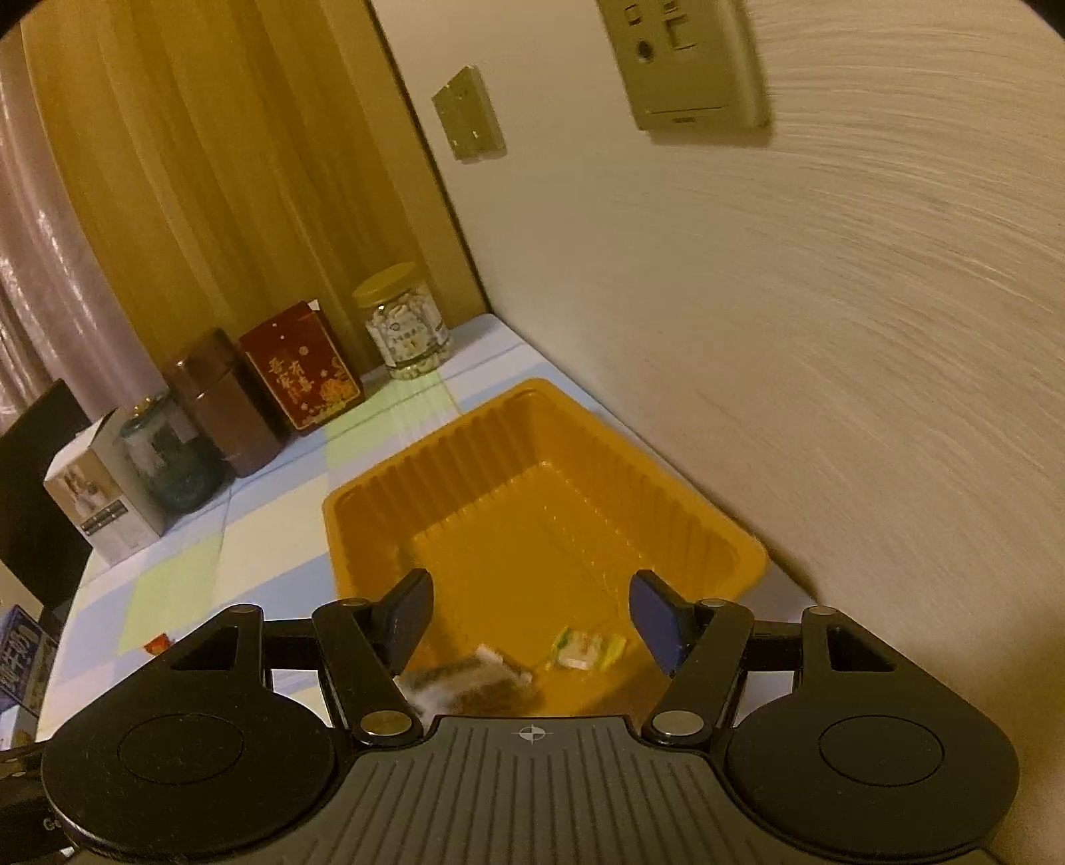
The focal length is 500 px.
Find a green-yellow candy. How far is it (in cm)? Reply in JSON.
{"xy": [586, 649], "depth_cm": 27.6}
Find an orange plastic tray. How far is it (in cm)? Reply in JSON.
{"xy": [705, 512], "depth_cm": 25.8}
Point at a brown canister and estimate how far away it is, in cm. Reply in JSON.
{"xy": [223, 413], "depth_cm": 57.9}
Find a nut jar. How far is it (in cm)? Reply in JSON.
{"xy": [403, 319], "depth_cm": 61.2}
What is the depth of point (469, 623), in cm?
33.5
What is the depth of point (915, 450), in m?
0.15
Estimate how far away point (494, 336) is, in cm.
67.7
